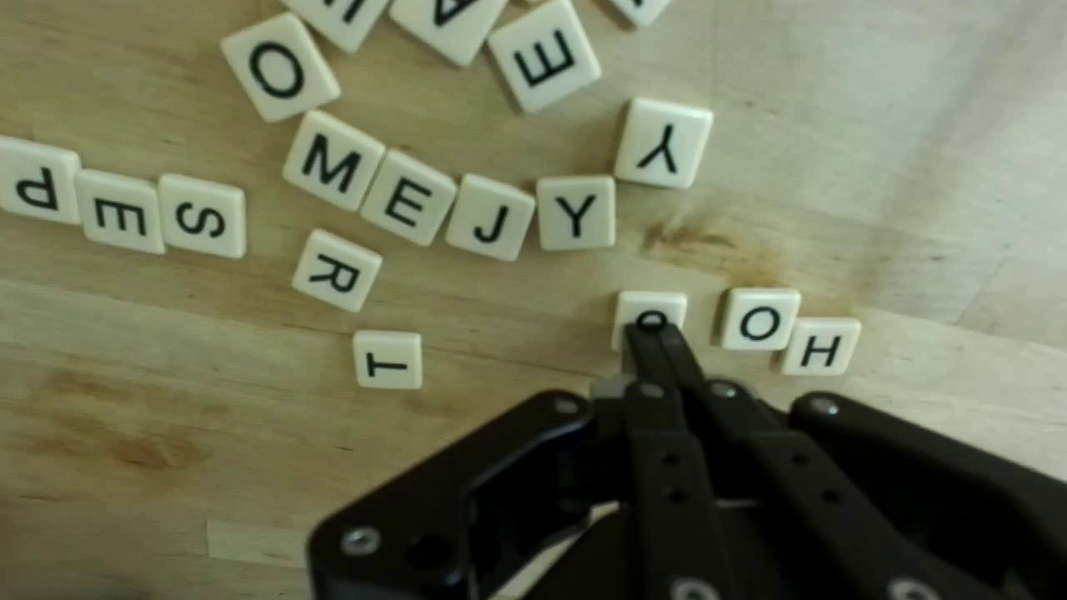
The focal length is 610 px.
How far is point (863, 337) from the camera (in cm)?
17.7
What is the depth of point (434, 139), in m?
0.143
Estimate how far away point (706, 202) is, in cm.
15.2
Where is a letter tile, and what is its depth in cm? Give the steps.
Location: (272, 52)
Edges: (243, 86), (318, 49)
Apparent span = √((318 − 243)² + (86 − 49)²) = 84 px
True span ≈ 1.9 cm
Distance from the camera = focal length × true span ÷ apparent span = 610 × 1.9 ÷ 84 = 13.8 cm
